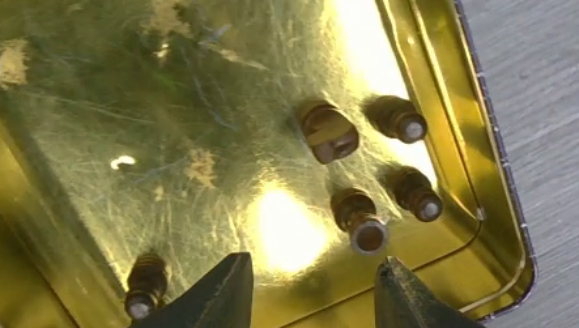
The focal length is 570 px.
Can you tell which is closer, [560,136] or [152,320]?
[152,320]

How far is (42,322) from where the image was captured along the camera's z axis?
204 mm

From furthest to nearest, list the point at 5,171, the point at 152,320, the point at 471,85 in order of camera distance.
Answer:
1. the point at 5,171
2. the point at 471,85
3. the point at 152,320

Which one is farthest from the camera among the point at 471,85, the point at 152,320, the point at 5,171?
the point at 5,171

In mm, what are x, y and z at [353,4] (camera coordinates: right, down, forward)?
(23, -57, 206)

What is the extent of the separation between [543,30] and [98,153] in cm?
17.5

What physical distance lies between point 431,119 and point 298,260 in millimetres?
78

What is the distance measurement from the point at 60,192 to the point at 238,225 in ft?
0.22

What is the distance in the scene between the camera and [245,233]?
8.93 inches

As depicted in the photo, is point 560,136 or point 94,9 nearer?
point 94,9

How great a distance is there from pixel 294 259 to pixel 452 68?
98mm

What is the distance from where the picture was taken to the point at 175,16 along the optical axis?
0.20m

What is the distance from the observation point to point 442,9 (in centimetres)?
17.6

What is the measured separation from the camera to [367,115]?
8.57 inches

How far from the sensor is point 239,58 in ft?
0.68

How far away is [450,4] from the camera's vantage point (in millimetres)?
165

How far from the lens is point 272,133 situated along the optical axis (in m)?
0.22

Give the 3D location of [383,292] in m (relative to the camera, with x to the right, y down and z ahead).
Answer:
(0.021, 0.029, 0.124)

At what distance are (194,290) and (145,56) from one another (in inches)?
4.52

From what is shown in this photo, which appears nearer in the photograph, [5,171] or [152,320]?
[152,320]

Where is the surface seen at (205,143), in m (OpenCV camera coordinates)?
(-0.031, -0.008, 0.216)

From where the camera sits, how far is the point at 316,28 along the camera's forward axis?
20.7 centimetres

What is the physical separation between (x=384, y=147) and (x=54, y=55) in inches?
4.89
